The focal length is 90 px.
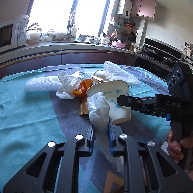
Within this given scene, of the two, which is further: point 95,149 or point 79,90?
point 79,90

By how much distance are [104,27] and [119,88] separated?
5.993 feet

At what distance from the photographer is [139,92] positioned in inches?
11.67

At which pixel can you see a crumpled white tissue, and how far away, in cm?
(99, 106), 10.3 cm

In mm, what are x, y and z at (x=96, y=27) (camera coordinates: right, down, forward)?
(-23, -1293, 1352)

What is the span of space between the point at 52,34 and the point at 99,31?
3.325ft

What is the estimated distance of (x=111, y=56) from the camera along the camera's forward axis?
101.5 centimetres

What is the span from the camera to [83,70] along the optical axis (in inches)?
14.49

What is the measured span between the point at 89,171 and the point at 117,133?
0.235 ft

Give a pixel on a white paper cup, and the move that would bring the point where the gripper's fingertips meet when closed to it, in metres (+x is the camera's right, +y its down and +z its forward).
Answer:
(115, 95), offset (0.025, -0.036, 0.017)

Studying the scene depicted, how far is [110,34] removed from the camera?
1415 millimetres

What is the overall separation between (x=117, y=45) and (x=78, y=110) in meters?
1.442

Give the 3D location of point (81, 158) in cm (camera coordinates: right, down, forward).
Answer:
(-2.3, 8.8, 10.6)

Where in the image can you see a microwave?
(2, 38)

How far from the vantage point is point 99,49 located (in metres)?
0.821

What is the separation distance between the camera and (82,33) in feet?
4.131

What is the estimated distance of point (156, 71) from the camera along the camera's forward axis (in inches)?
47.69

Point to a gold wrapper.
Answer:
(83,107)

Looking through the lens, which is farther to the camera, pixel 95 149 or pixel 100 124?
pixel 95 149

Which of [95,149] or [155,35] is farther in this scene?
[155,35]

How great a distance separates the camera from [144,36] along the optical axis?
4.950ft
